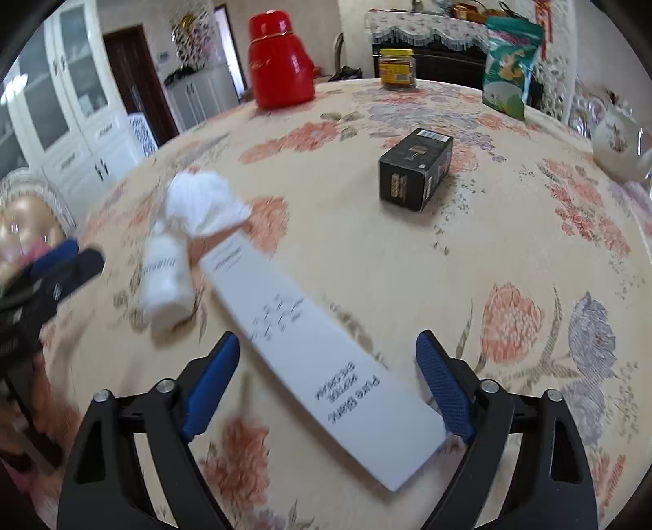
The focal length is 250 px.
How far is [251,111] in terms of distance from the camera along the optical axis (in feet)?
1.58

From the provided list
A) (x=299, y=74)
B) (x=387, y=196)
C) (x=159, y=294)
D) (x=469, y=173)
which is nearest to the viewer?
(x=159, y=294)

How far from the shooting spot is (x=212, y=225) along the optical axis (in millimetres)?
176

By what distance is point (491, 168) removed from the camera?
8.62 inches

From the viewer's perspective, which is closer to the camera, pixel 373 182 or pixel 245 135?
pixel 373 182

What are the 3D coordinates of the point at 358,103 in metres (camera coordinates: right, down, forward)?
(0.058, -0.315, 0.399)

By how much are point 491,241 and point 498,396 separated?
5.19 inches

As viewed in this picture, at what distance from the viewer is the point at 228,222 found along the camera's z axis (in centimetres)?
18.2

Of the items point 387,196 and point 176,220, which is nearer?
point 176,220

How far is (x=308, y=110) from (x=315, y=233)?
35.0 centimetres

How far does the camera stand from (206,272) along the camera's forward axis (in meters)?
0.14

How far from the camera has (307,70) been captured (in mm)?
406

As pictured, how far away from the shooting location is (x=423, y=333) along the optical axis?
4.33 inches

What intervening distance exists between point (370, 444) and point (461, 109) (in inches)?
20.65

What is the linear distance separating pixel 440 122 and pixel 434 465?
1.338ft

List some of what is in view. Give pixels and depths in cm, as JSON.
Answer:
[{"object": "barcode", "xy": [433, 136], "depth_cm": 19.1}]

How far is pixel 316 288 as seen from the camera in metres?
0.15

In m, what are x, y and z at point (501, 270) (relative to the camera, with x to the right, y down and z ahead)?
(0.117, 0.001, 0.141)
